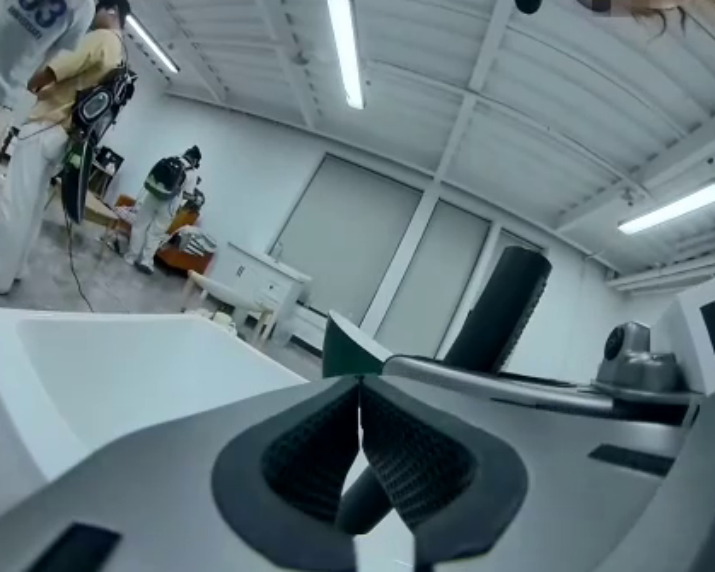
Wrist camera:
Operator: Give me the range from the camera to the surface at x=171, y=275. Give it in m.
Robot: 2.84 meters.
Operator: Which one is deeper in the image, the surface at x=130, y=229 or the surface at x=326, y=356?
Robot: The surface at x=130, y=229.
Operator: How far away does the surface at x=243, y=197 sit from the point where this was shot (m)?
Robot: 3.51 meters.
